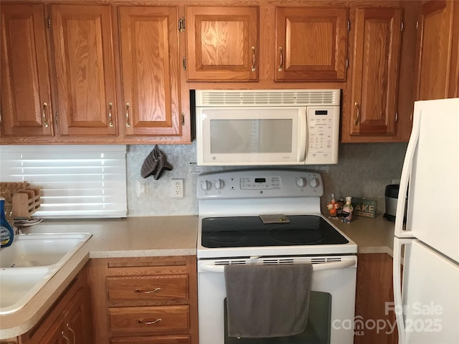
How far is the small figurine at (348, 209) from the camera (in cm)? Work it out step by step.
Edge pixels: (349, 196), (346, 222)
Actual size ≈ 15.8 cm
Size in pixels = √((349 - 346)² + (222 - 196)²) = 26 px
Focal length ≈ 360 px
Distance = focal length × actual size / size in pixels = 360 × 15.8 / 26 = 218.8 cm
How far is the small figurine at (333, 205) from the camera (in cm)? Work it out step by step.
Edge pixels: (334, 195), (329, 216)
Actual size ≈ 13.4 cm
Size in pixels = √((334 - 329)² + (216 - 195)²) = 22 px
Distance = focal length × actual size / size in pixels = 360 × 13.4 / 22 = 219.3 cm
